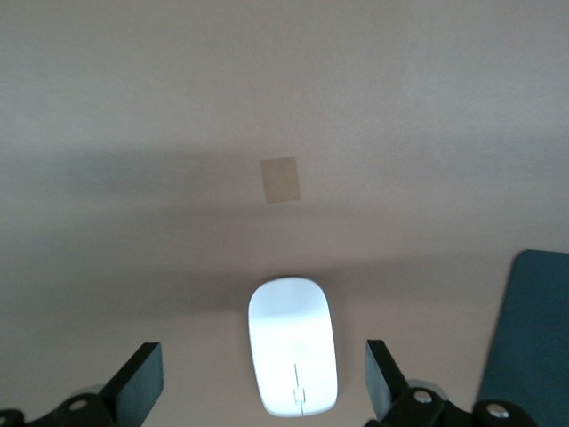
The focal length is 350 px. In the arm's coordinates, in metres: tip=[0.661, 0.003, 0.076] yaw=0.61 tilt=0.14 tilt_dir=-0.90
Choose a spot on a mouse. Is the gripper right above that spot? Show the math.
Mouse: pixel (291, 337)
Spot straight below the gripper: (271, 274)
Error right in the picture ≈ 0.013 m
Error up in the picture ≈ -0.042 m
Picture right, in the arm's axes = (cos(yaw), sin(yaw)) = (cos(0.61), sin(0.61)) = (0.820, 0.573)
Picture up, in the arm's axes = (-sin(yaw), cos(yaw)) = (-0.573, 0.820)
Move = error right × picture right + error up × picture up = 0.013 × (0.820, 0.573) + (-0.042) × (-0.573, 0.820) = (0.035, -0.027) m
Goal = tip + move = (0.661, 0.003) + (0.035, -0.027) = (0.696, -0.024) m
Distance to move = √(0.035² + (-0.027)²) = 0.044 m
Lined up (within 0.02 m)? 0.044 ≥ 0.02, so no
